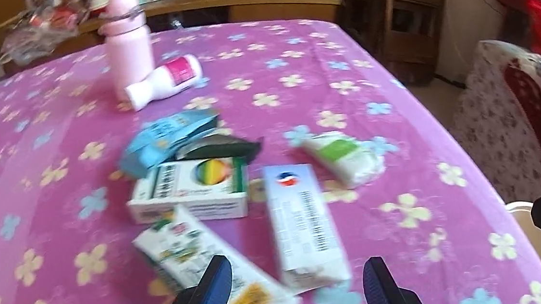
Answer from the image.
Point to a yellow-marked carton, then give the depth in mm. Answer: column 251, row 303, 167 millimeters
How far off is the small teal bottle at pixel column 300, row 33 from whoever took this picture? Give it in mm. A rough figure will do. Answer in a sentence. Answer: There isn't a small teal bottle in this view.
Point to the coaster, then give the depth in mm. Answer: I can't spot any coaster.
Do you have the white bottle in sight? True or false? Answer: True.
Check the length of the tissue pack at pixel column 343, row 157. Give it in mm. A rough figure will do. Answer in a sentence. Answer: The longest visible dimension of the tissue pack at pixel column 343, row 157 is 74 millimeters.
